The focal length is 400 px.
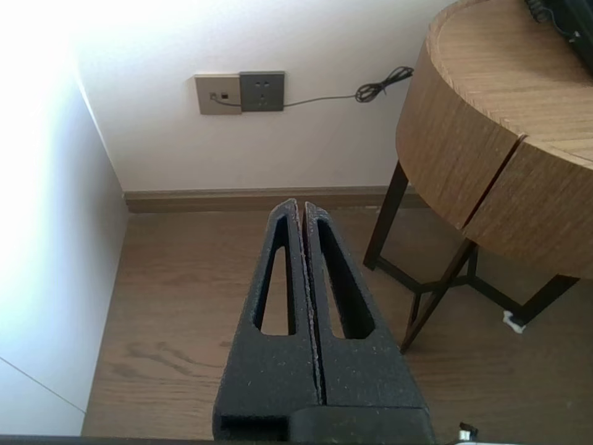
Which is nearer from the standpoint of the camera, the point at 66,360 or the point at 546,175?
the point at 546,175

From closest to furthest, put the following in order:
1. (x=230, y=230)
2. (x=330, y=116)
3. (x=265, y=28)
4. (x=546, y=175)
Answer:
(x=546, y=175) < (x=265, y=28) < (x=330, y=116) < (x=230, y=230)

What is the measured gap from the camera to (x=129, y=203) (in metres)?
1.121

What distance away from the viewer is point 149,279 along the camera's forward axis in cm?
103.5

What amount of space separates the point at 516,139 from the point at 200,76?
0.602 m

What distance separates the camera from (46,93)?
669mm

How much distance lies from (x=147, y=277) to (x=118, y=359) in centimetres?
22.0

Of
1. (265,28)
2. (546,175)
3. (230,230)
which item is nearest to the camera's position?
(546,175)

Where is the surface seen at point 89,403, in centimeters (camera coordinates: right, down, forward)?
(-45.6, 39.8, 84.3)

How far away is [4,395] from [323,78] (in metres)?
0.769

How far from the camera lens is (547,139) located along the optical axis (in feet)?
1.340

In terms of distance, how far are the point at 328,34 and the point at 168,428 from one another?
33.19 inches

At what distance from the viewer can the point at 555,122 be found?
42.5cm

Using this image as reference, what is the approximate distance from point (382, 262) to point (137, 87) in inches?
26.91

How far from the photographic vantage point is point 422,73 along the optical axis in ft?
1.711

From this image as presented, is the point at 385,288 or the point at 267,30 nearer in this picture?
the point at 267,30

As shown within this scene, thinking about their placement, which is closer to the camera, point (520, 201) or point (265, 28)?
point (520, 201)

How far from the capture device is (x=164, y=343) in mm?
930

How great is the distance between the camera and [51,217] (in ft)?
2.255

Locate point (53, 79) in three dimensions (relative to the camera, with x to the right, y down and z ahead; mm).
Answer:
(-438, -258, 694)

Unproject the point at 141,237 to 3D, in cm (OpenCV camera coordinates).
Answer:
(-44.1, 4.1, 111.5)

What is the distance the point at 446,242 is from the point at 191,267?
0.680 meters

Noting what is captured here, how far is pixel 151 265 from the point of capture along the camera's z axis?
106.1cm
